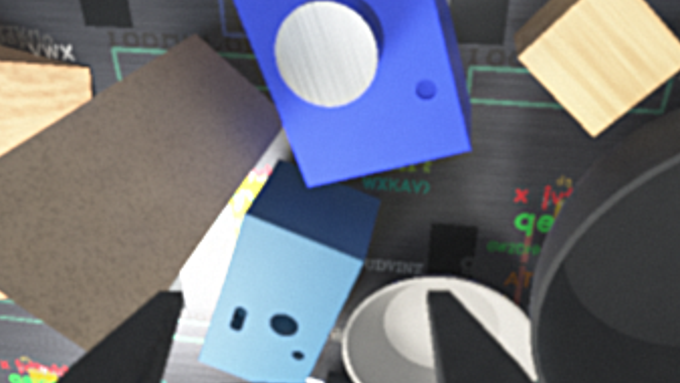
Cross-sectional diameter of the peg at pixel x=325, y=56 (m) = 0.036 m
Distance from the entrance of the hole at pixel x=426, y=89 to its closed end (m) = 0.004 m
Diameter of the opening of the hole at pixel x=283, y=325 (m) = 0.016 m
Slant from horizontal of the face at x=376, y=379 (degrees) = 58 deg
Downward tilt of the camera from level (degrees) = 60 deg
